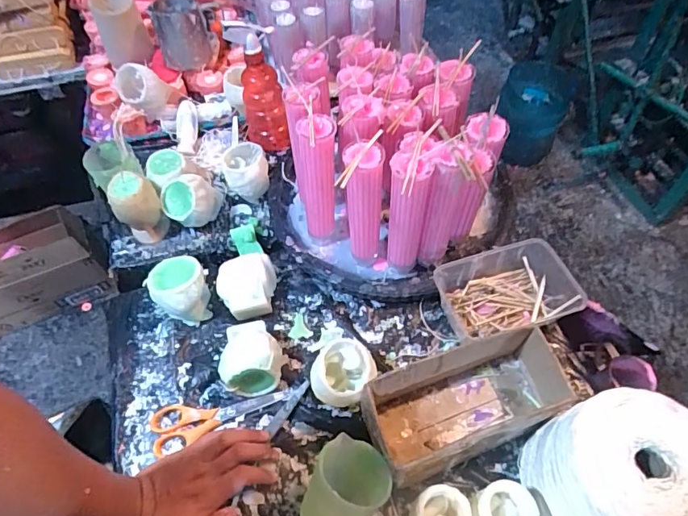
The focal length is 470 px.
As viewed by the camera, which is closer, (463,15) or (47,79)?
(47,79)

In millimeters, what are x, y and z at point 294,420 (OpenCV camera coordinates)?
(-61, 201, 585)

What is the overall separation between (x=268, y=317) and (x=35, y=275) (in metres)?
1.03

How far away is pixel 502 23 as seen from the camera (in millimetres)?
1984

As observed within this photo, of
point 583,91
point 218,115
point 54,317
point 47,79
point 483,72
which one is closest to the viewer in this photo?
point 218,115

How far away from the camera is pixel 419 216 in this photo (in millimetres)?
573

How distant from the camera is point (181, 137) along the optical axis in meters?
0.85

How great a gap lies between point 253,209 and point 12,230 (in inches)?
41.59

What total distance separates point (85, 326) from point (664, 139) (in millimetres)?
1956

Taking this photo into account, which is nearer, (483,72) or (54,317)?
(54,317)

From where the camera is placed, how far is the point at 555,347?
2.029 ft

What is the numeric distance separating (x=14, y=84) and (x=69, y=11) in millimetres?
201

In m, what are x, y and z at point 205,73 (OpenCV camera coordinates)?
(-0.258, -0.343, 0.870)

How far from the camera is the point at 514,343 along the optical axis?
1.857 ft

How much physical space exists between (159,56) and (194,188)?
0.39m

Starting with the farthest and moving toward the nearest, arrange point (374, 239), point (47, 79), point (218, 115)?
point (47, 79) → point (218, 115) → point (374, 239)

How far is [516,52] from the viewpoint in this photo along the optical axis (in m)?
2.05

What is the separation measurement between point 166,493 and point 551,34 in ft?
6.84

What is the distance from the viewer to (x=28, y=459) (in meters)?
0.34

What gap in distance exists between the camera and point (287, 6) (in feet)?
2.66

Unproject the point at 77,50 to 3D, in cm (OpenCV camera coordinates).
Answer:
(-61.7, -48.1, 108.3)

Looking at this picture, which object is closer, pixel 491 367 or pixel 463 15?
pixel 491 367

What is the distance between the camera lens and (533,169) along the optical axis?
178.3 cm
